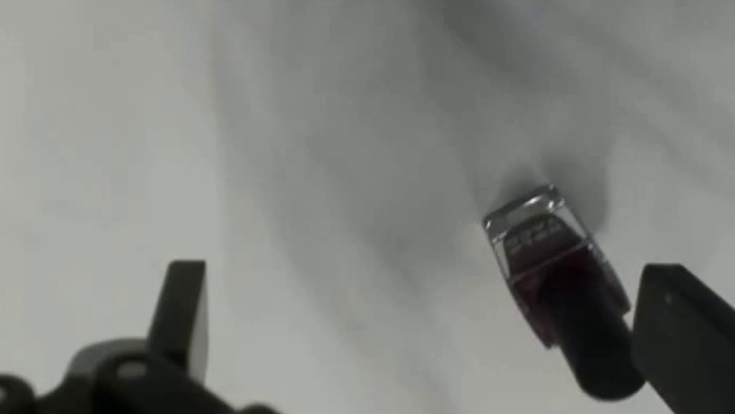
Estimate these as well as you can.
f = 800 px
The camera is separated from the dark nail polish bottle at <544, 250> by 0.234 m.
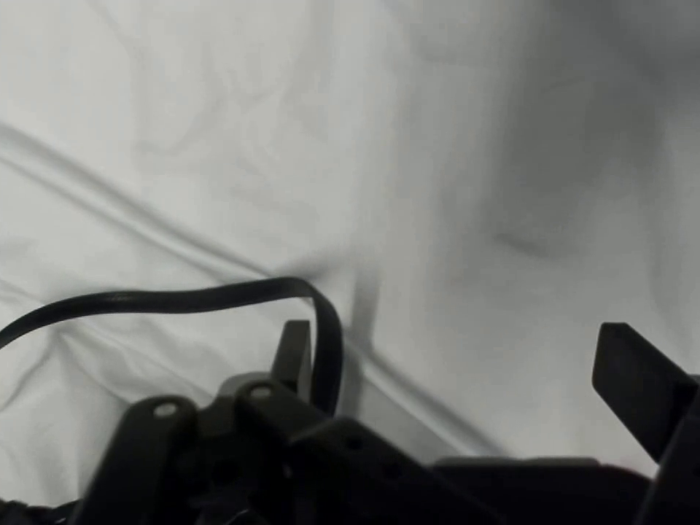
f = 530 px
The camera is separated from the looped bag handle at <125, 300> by 0.335 m.
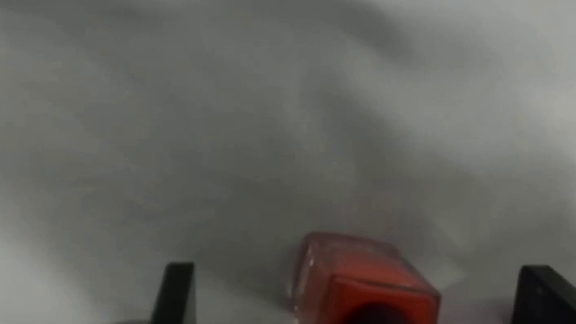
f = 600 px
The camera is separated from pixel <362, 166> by 0.173 m.
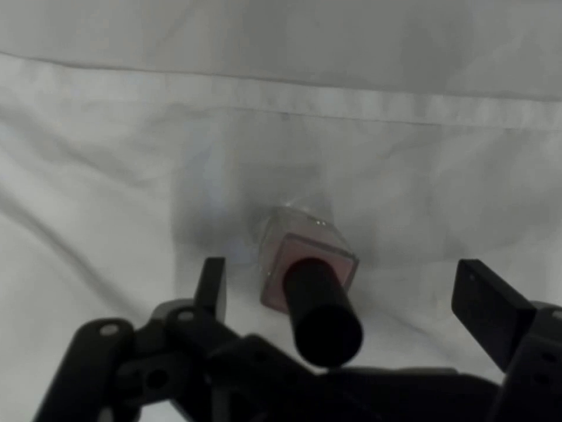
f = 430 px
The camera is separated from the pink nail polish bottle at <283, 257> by 0.141 m.
